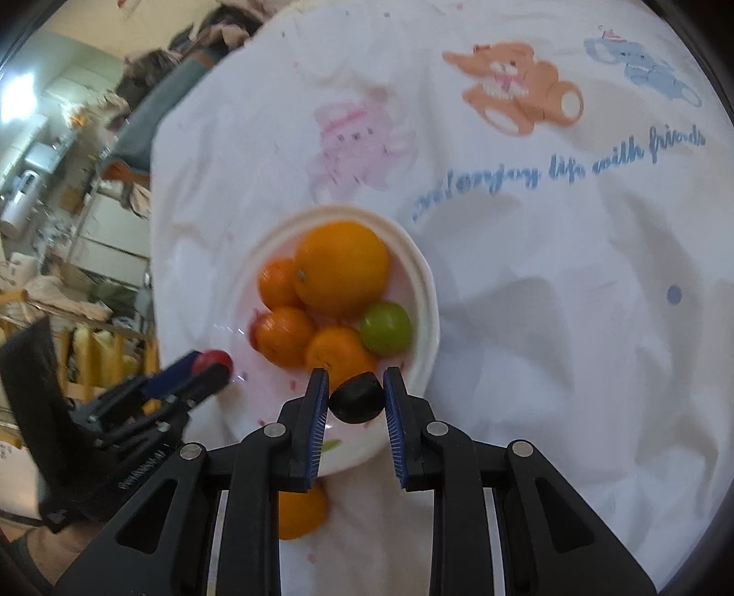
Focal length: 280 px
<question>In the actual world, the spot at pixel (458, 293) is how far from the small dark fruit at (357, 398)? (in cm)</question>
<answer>8.1</answer>
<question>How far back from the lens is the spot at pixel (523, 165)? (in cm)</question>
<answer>14.0</answer>
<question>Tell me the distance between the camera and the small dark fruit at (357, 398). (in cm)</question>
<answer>11.3</answer>
